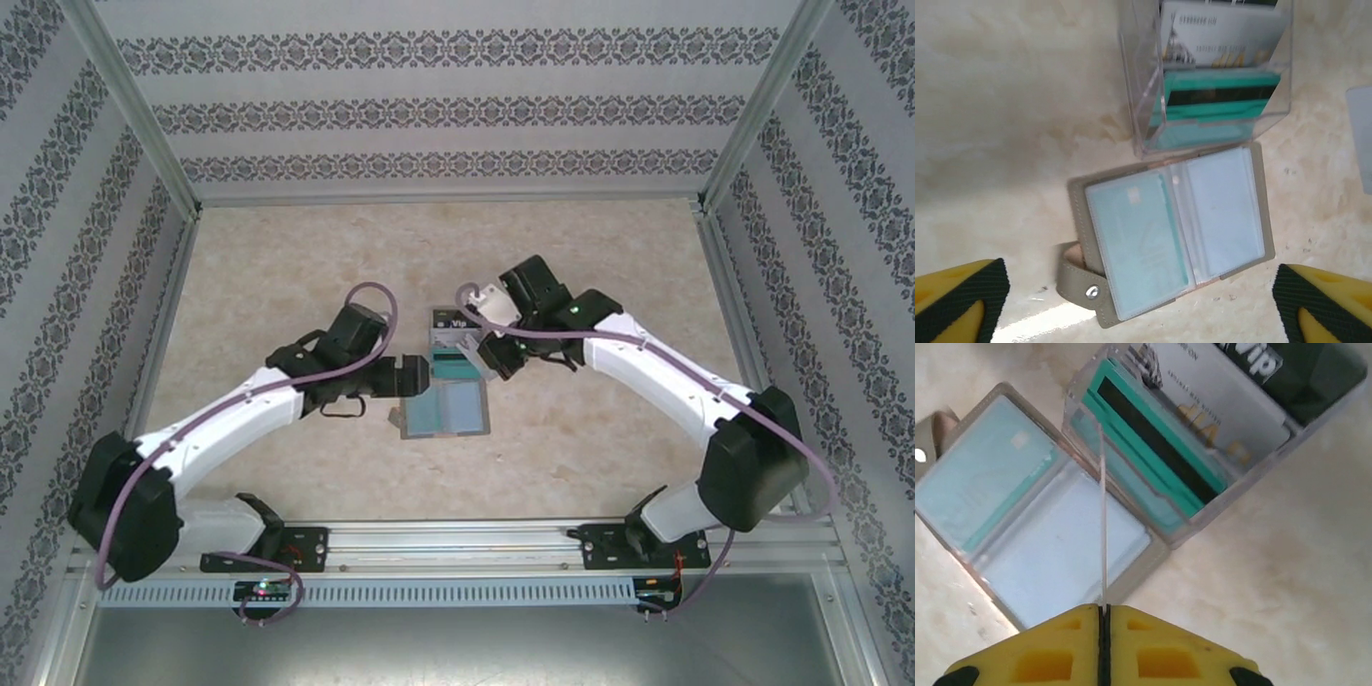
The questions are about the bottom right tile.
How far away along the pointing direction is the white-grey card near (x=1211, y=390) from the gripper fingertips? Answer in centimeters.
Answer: 11.9 centimeters
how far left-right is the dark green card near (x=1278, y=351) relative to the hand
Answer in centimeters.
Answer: right by 8.0 centimeters
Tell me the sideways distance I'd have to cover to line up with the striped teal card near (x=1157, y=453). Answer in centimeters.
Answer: right by 2.8 centimeters
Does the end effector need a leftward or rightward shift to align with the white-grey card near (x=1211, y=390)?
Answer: right
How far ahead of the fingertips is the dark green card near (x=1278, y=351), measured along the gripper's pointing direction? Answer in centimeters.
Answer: 11.5 centimeters
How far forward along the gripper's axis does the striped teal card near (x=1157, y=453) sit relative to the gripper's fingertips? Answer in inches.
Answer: 4.6 inches
